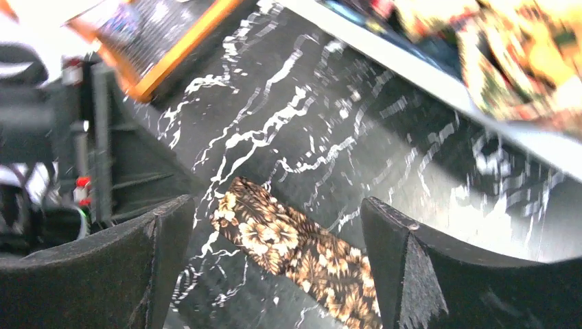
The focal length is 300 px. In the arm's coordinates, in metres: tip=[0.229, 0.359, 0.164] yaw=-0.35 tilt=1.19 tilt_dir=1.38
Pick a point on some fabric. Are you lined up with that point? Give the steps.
Fabric: pixel (294, 248)
Going straight down, the gripper lands at: (340, 227)
Error right in the picture ≈ -0.036 m
Error up in the picture ≈ -0.018 m
Picture right, in the arm's axes = (cos(yaw), sin(yaw)) = (cos(-0.35), sin(-0.35)) = (0.939, -0.343)
Picture up, in the arm's axes = (-sin(yaw), cos(yaw)) = (0.343, 0.939)
Move = error right × picture right + error up × picture up = -0.036 × (0.939, -0.343) + (-0.018) × (0.343, 0.939) = (-0.040, -0.005) m
Goal = tip + move = (0.229, 0.359) + (-0.040, -0.005) = (0.189, 0.354) m
Distance to move = √((-0.040)² + (-0.005)²) = 0.040 m
Lined up (within 0.02 m)? 0.040 ≥ 0.02, so no
